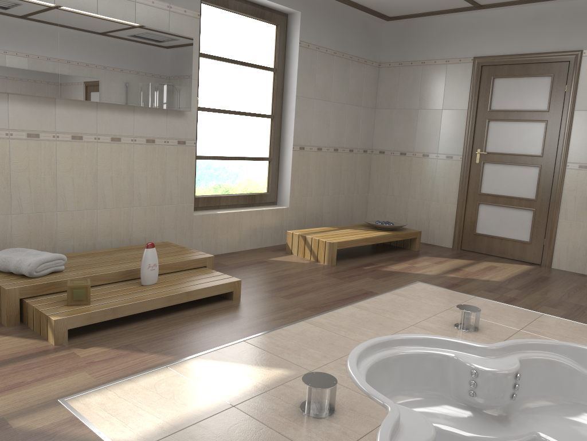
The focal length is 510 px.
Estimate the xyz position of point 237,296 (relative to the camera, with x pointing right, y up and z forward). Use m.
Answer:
(-0.39, -0.53, 3.53)

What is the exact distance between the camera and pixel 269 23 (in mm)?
5131

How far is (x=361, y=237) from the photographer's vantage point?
4.99 metres

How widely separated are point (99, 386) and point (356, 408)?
112 cm

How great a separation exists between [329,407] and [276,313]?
1.21m

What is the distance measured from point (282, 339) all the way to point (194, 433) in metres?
1.01

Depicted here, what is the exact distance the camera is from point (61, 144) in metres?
3.61

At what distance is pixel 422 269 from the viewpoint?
15.6 feet

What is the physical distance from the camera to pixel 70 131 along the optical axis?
364 cm

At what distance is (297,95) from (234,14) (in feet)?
3.33

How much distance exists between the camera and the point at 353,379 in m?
2.42

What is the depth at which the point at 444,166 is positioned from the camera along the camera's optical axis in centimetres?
587

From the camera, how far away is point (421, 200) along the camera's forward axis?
6.10 meters

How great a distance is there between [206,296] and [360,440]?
1.64m

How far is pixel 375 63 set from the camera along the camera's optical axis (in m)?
6.28

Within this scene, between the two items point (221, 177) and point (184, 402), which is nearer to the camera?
point (184, 402)

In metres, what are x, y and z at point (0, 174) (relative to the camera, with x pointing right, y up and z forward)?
(-1.93, 0.30, 3.34)

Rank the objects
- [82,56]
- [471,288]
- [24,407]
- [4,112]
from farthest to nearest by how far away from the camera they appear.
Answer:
1. [471,288]
2. [82,56]
3. [4,112]
4. [24,407]

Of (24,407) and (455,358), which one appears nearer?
(24,407)

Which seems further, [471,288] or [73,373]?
[471,288]

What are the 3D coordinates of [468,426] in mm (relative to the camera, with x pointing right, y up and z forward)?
(972, -1144, 2830)

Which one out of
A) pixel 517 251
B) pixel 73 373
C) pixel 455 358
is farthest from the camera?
pixel 517 251

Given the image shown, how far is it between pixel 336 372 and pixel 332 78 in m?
3.98
